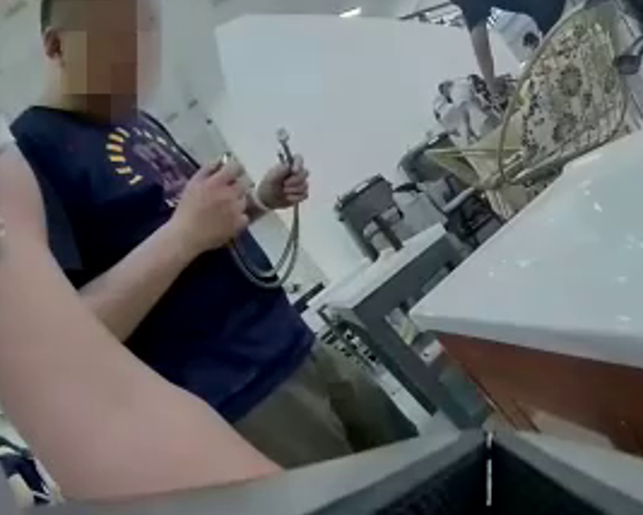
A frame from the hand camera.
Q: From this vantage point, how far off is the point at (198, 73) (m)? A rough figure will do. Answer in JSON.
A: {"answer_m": 2.9}
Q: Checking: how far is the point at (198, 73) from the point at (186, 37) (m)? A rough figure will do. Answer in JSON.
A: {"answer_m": 0.5}
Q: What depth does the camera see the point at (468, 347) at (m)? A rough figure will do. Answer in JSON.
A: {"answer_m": 0.4}
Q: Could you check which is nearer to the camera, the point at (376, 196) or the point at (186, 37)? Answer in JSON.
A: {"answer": "point at (186, 37)"}
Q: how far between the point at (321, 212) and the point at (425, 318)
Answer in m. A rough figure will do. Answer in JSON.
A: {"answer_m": 3.2}
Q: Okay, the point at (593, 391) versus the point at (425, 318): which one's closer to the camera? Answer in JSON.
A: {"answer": "point at (593, 391)"}
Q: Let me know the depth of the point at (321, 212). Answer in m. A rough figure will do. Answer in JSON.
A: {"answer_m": 3.6}
